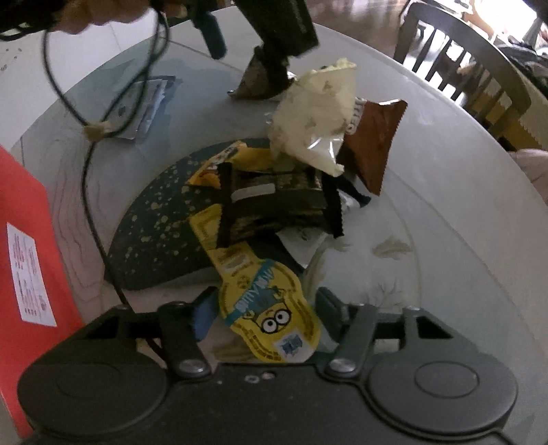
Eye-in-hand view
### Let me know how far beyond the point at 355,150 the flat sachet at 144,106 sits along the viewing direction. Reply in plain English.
Estimated 4.3cm.

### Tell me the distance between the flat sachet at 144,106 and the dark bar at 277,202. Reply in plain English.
Looks like 18.5cm.

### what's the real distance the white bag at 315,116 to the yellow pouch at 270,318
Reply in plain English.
It's about 12.2cm.

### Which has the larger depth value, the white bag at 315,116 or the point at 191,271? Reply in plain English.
That would be the point at 191,271.

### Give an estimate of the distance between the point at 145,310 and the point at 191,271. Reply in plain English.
I'd say 4.6cm.

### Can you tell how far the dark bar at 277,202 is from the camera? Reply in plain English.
The camera is 13.8cm from the dark bar at 277,202.

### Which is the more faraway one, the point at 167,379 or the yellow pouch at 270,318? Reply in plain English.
The yellow pouch at 270,318 is more distant.

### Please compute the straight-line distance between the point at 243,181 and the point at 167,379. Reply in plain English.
About 11.9cm, straight-line.

